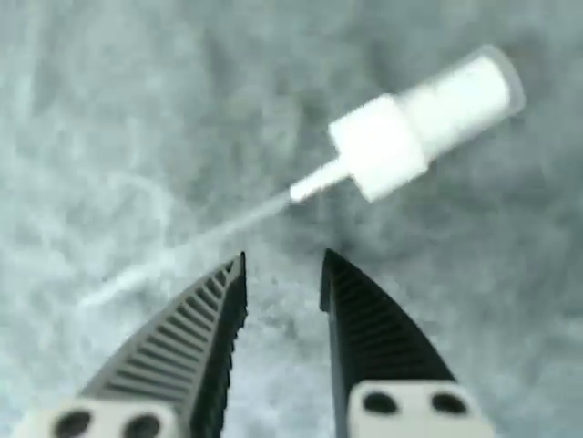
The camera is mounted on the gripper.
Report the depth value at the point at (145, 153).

~0.122m.

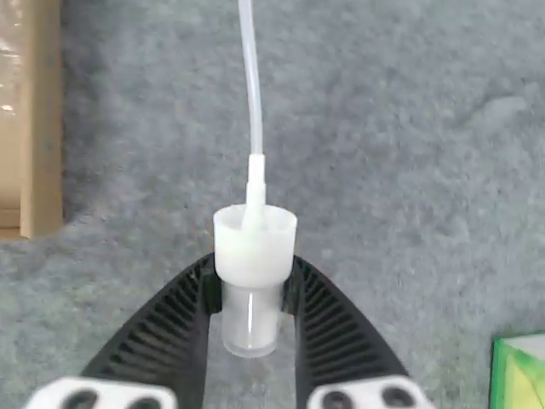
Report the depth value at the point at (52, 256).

~0.232m.

